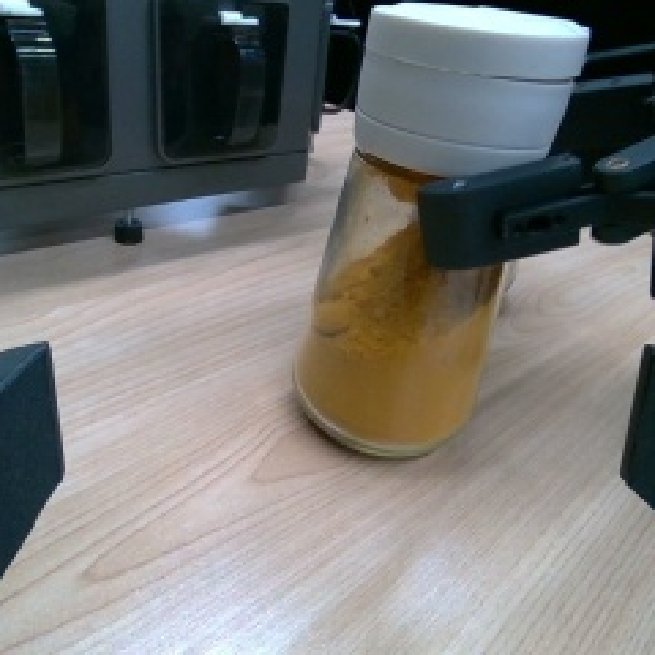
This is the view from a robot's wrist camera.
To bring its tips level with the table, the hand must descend 0.085m.
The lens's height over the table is 0.147m.
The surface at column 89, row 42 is 0.106m above the table.
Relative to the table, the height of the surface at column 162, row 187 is 0.030m.
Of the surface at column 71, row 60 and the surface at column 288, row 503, the surface at column 288, row 503 is lower.
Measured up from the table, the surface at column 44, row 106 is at 0.083m.
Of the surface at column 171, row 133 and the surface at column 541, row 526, the surface at column 541, row 526 is lower.
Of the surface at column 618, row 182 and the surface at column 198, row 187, the surface at column 618, row 182 is higher.
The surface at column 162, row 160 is 0.046m above the table.
